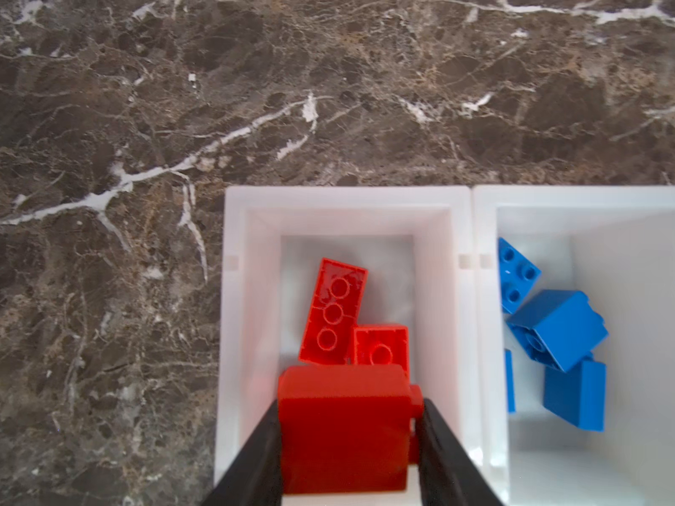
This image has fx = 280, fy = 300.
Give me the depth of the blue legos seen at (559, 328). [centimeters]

About 17.1 cm.

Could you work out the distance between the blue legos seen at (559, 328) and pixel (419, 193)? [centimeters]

About 12.7 cm.

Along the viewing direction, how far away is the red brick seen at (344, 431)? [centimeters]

About 7.9 cm.

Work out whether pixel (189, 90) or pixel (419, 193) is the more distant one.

Pixel (189, 90).

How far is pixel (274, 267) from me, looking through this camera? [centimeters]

About 19.3 cm.

